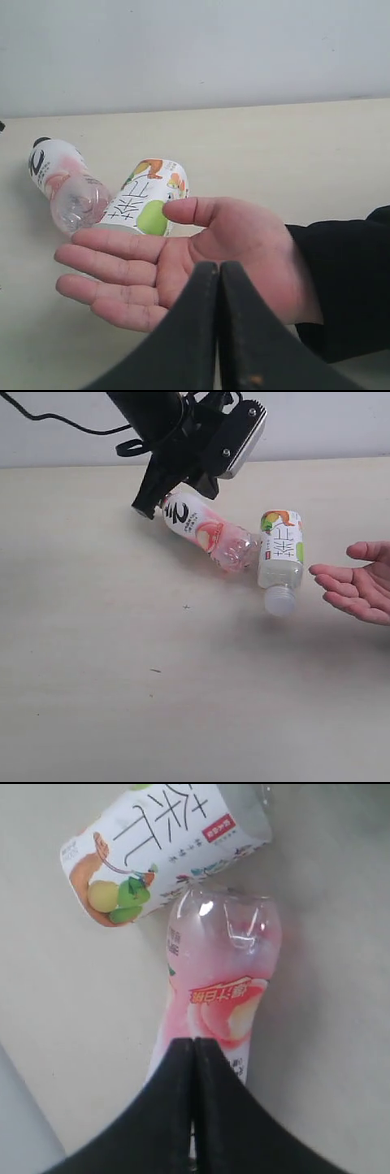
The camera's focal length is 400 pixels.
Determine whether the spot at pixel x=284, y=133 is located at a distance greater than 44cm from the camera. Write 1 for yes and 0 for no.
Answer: 1
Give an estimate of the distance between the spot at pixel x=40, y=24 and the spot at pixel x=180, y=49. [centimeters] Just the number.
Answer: 21.4
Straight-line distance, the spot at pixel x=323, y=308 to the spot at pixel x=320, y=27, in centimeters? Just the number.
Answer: 46.5
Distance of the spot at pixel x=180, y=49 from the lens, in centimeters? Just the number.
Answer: 61.1
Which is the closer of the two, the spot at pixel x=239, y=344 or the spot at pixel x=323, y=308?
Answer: spot at pixel x=239, y=344
